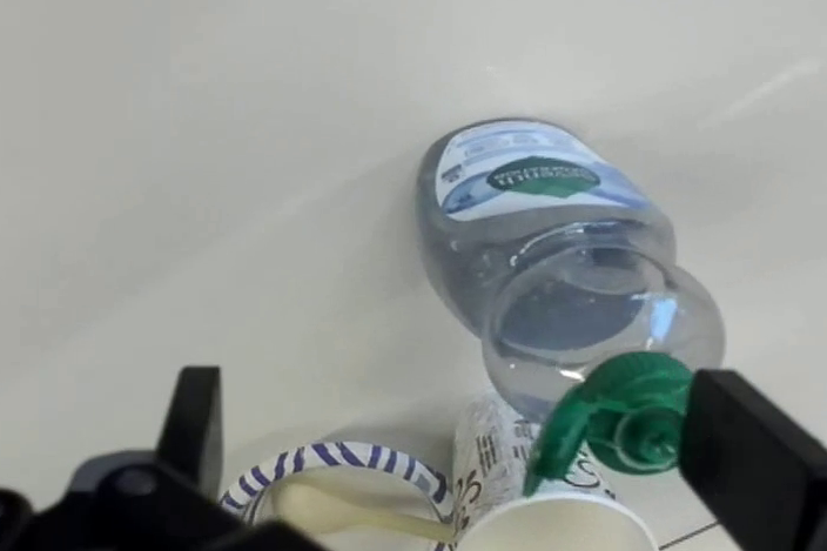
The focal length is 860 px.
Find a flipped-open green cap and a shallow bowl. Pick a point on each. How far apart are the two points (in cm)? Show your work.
Flipped-open green cap: at (636, 381), depth ≈ 19.8 cm
Shallow bowl: at (341, 455), depth ≈ 43.0 cm
Difference across the image ≈ 7.6 cm
Depth difference = 43.0 - 19.8 = 23.2 cm
Straight-line distance = √(difference across the image² + depth difference²) = √(7.6² + 23.2²) = 24.4 cm
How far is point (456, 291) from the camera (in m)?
0.293
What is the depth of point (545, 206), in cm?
28.2
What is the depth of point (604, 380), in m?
0.204
